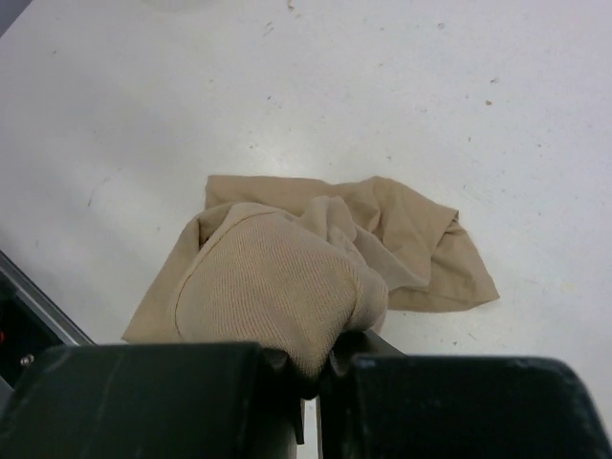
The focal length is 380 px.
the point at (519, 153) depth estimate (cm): 40.2
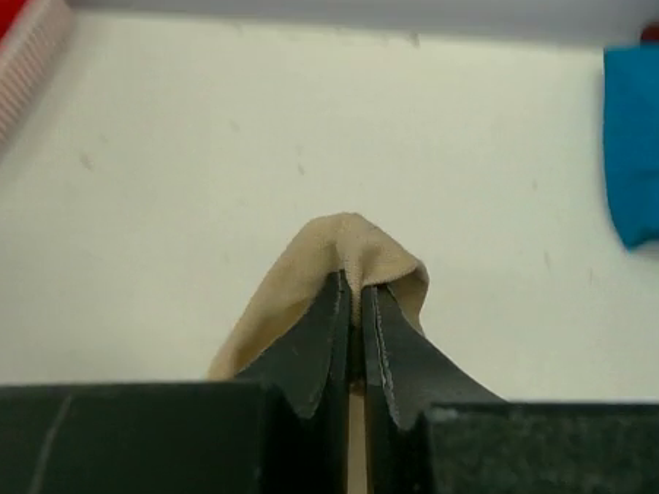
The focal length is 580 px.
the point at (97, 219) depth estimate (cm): 65.0
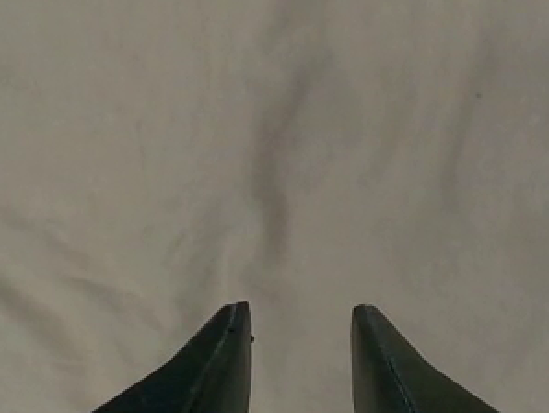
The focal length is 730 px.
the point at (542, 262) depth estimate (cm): 25.7
